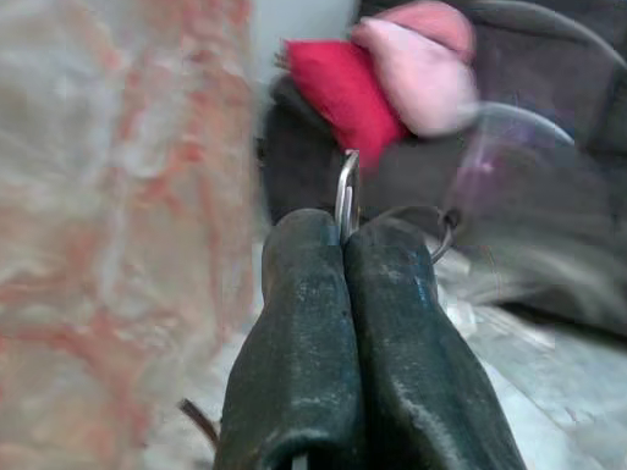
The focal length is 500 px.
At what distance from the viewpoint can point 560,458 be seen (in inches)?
40.20

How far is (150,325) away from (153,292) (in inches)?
1.82

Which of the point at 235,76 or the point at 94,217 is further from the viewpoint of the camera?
the point at 235,76

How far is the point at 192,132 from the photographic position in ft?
2.107

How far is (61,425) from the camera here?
1.724 feet

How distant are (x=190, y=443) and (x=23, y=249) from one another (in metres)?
0.649

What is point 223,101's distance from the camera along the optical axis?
70.0cm

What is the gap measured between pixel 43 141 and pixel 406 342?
0.450 metres

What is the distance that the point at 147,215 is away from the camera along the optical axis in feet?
1.930

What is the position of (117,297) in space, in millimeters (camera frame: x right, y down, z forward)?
(-226, 72, 569)

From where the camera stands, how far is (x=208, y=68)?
0.649m

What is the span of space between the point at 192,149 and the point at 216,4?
0.191 m

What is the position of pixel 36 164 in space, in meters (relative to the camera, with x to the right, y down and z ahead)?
(-0.241, -0.062, 0.424)

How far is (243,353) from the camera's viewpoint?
66 millimetres

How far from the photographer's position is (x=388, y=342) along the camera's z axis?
6.1 centimetres

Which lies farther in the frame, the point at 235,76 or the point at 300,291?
the point at 235,76

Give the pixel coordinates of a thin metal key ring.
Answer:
(346, 188)

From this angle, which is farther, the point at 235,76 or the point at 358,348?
the point at 235,76
